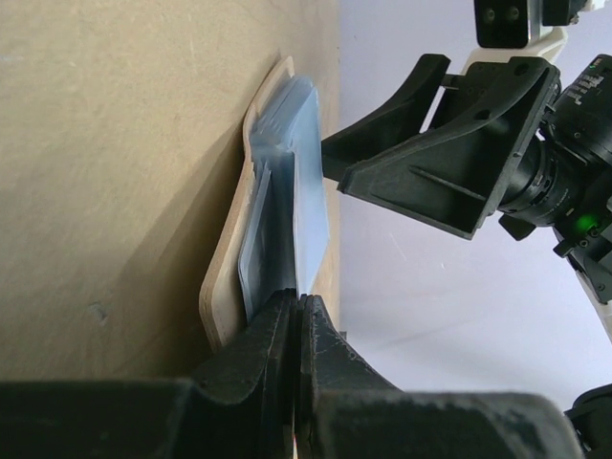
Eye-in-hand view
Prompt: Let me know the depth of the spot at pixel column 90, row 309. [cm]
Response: 7.8

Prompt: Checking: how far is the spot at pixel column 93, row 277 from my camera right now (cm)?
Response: 7.8

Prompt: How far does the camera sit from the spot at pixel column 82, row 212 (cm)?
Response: 7.5

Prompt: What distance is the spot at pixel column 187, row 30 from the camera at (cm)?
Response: 11.2

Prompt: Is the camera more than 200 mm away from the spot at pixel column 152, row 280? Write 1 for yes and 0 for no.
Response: 0

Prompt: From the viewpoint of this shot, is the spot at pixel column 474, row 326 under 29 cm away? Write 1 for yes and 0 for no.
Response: 0

